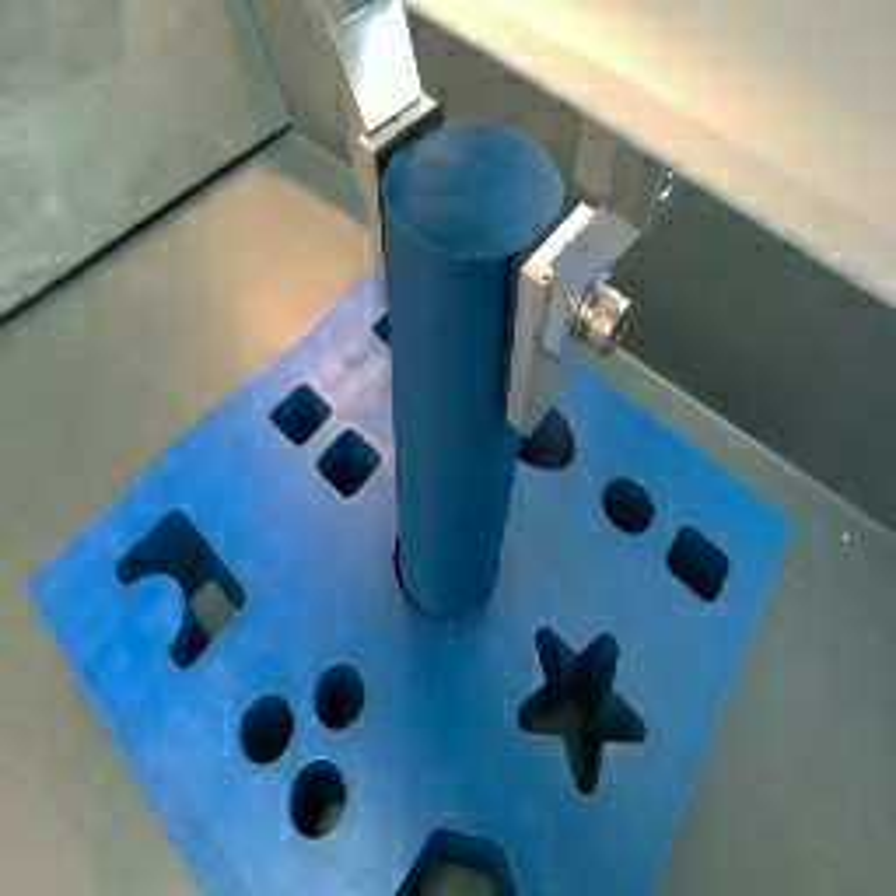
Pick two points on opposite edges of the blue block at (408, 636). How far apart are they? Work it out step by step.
Real size ~ 24.1 cm
Edge pixels: (110, 506), (697, 763)
Size in pixels = sqrt((697 - 110)**2 + (763 - 506)**2) = 641 px
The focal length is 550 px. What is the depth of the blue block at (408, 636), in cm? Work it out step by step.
Depth = focal length * real size / size in pixels = 550 * 24.1 / 641 = 20.7 cm
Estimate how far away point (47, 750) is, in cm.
23.0
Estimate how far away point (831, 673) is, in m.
0.255
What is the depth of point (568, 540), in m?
0.228
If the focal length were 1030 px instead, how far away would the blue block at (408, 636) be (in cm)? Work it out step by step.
Depth = focal length * real size / size in pixels = 1030 * 24.1 / 641 = 38.7 cm
